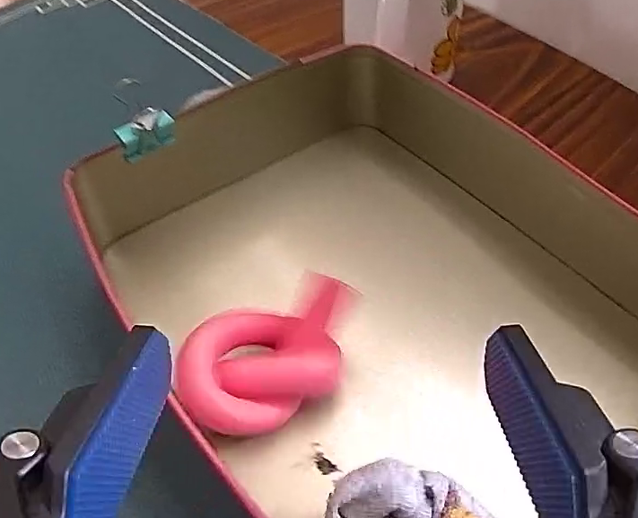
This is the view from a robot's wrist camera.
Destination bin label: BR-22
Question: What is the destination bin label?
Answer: BR-22

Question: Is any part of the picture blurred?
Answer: Yes, part of it is.

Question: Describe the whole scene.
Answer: An open box with a pinkish-red rim and a dull gold interior sits partly on a dark green surface with white lines, with a teal clip on its edge. Inside are a knotted pink tube and, at the bottom of the view, a greyish fabric-like item. Wood-grain surface and a white object are visible behind, and two blue gripper pads frame the view.

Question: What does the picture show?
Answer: A gripper with blue ridged pads is over an open tin-like box holding a looped pink tube and a bunched grey cloth-like item.

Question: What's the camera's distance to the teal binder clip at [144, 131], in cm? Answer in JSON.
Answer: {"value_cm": 22.9}

